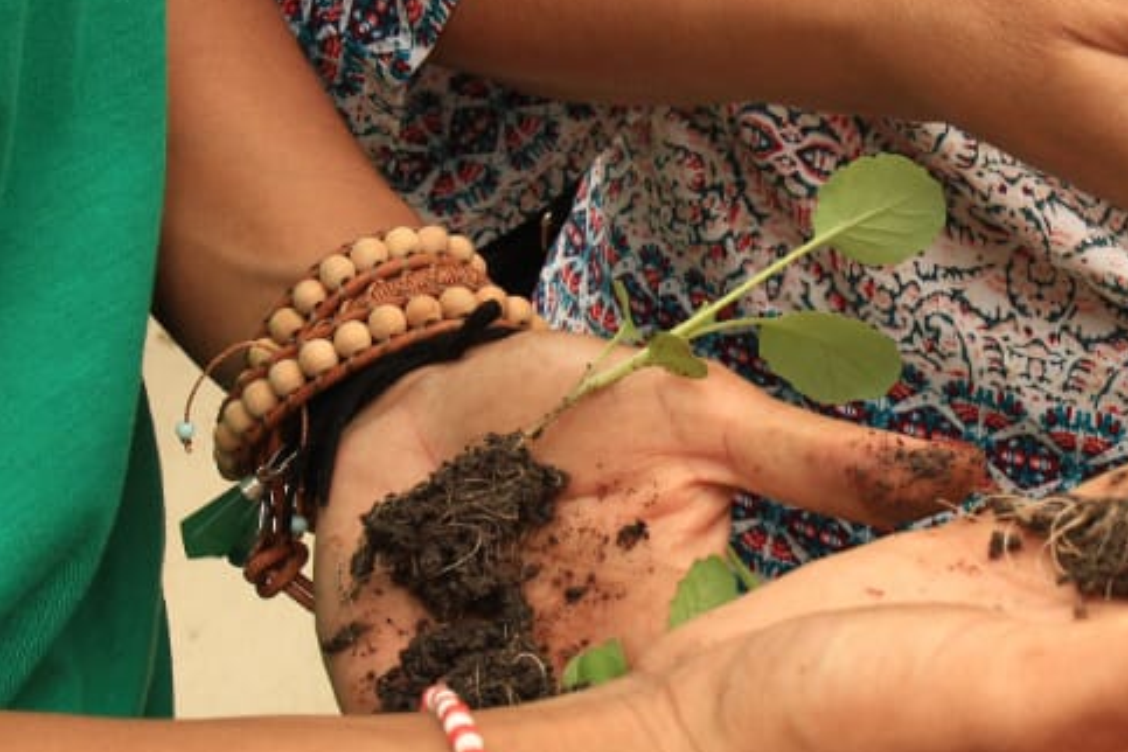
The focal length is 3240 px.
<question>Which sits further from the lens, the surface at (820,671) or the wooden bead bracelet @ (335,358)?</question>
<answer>the wooden bead bracelet @ (335,358)</answer>
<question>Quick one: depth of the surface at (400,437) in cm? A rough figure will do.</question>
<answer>71 cm</answer>
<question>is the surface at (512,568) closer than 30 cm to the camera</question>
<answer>no</answer>
